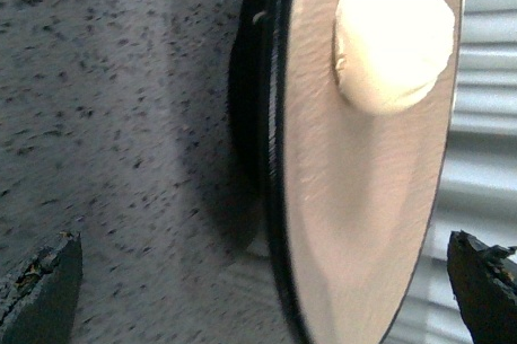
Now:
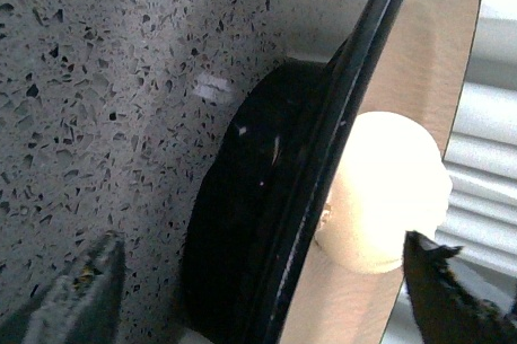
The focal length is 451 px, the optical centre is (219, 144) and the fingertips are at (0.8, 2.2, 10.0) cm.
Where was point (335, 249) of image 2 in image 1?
[358, 94]
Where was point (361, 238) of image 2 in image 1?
[376, 75]
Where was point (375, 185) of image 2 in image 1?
[376, 27]
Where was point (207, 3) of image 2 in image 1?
out of view
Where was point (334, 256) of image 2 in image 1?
[362, 103]
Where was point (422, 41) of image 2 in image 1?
out of view
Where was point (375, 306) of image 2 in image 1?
[427, 143]
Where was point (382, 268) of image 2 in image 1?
[408, 100]
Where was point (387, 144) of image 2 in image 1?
out of view
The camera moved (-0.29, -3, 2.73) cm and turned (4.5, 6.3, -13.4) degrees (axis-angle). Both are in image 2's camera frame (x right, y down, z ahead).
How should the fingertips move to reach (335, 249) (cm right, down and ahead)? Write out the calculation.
In image 1: (358, 94)
Lens distortion: small
With the camera's turn undone = (358, 94) rotated by (-4.5, -6.3, 13.4) degrees = (309, 157)
Shift in y = 157 - 249 = -92 px
Pixels from centre = 157 - 144 = 13 px
Depth = (focal length · move down - pixels from centre · move ahead) / shift = (451 · (-3) - 13 · 2.73) / (-92) = (-1353 - 35.49) / (-92) = -1388.49 / (-92) = 15.1 cm
Right of the camera = (x - centre x) · depth / focal length = (335 - 219) · 15.1 / 451 = 3.9 cm
Down from the camera = (y - centre y) · depth / focal length = (249 - 144) · 15.1 / 451 = 3.5 cm
From the fingertips = (right, down, depth) - fingertips = (3.9, 3.5, 15.1) - (0.8, 2.2, 10.0) = (3.1, 1.3, 5.1) cm
Is that point where the fingertips would close? no
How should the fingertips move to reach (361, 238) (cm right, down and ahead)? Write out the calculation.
In image 1: (376, 75)
Lens distortion: small
With the camera's turn undone = (376, 75) rotated by (-4.5, -6.3, 13.4) degrees = (329, 143)
Shift in y = 143 - 238 = -95 px
Pixels from centre = 143 - 144 = -1 px
Depth = (focal length · move down - pixels from centre · move ahead) / shift = (451 · (-3) - (-1) · 2.73) / (-95) = (-1353 - (-2.73)) / (-95) = -1350.27 / (-95) = 14.2 cm
Right of the camera = (x - centre x) · depth / focal length = (361 - 219) · 14.2 / 451 = 4.5 cm
Down from the camera = (y - centre y) · depth / focal length = (238 - 144) · 14.2 / 451 = 3.0 cm
From the fingertips = (right, down, depth) - fingertips = (4.5, 3.0, 14.2) - (0.8, 2.2, 10.0) = (3.7, 0.8, 4.2) cm
Is that point where the fingertips would close? no
